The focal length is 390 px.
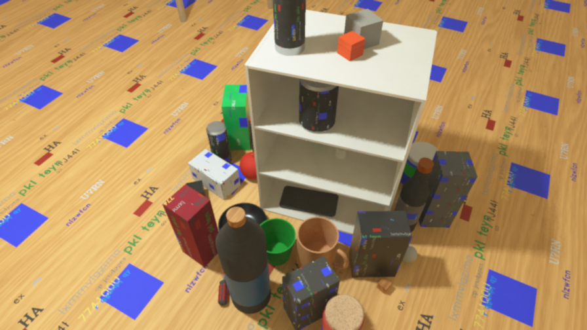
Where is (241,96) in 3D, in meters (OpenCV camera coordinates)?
(-0.140, -0.184, 1.056)

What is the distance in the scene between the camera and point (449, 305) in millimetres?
851

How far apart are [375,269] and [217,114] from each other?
0.699 metres

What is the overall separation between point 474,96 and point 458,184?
23.54 inches

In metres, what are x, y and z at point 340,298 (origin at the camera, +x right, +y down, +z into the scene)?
(0.089, 0.250, 0.735)

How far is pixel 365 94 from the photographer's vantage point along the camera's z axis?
862 millimetres

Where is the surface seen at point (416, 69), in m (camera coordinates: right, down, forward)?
(0.213, -0.164, 0.678)

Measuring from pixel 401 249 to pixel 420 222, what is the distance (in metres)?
0.209

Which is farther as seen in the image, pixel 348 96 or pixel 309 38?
pixel 348 96

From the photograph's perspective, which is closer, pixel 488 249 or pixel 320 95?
pixel 320 95

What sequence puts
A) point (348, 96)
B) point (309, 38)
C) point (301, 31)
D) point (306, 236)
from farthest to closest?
1. point (306, 236)
2. point (348, 96)
3. point (309, 38)
4. point (301, 31)

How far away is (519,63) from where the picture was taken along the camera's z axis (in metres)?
1.449

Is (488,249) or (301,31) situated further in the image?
(488,249)

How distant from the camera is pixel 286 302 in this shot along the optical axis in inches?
31.13

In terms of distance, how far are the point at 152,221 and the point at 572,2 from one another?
1980mm

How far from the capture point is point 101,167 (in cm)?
111.3

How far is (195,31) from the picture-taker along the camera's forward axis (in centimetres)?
159.7

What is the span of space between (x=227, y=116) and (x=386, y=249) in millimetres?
540

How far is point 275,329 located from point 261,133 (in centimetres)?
41.5

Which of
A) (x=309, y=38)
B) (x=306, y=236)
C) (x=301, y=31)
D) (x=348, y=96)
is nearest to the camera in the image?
(x=301, y=31)

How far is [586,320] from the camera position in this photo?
830 mm

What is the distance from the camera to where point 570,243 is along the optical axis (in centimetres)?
95.2

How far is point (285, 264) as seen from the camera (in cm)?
91.4
